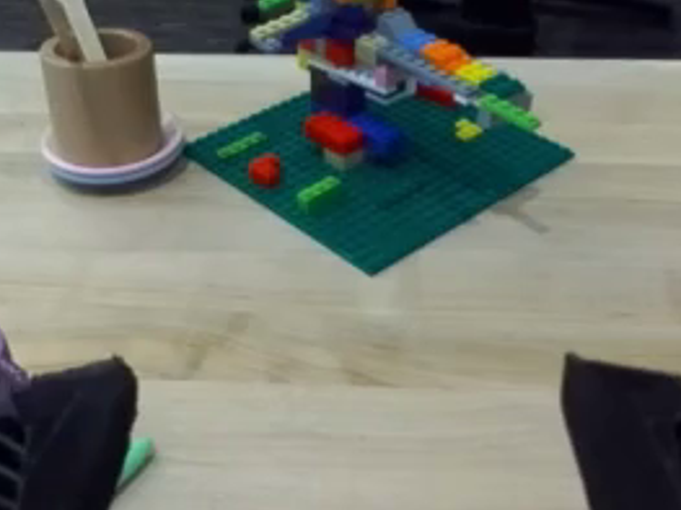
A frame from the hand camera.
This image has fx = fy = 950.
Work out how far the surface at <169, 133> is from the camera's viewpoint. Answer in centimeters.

53.8 centimeters, roughly.

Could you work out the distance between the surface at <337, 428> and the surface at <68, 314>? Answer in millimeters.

roughly 145 millimeters

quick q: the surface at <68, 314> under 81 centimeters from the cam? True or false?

True.

